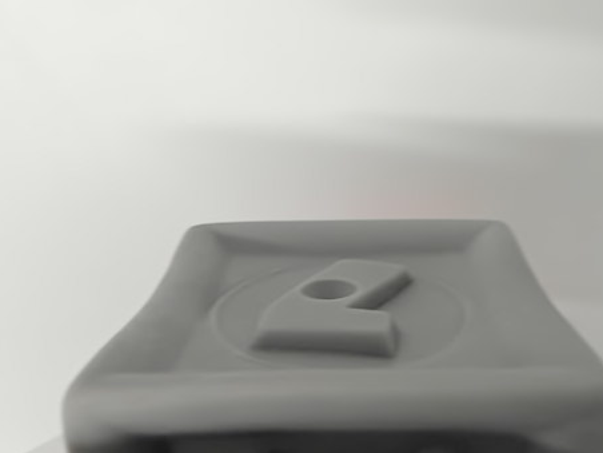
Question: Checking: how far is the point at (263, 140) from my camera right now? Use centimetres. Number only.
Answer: 22.3

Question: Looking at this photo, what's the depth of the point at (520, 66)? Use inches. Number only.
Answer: 8.3

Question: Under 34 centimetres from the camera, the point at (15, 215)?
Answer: Yes.

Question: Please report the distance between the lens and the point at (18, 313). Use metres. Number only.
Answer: 0.248

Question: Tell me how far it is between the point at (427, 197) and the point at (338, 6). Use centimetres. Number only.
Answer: 6.8

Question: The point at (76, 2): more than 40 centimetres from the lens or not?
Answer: No.

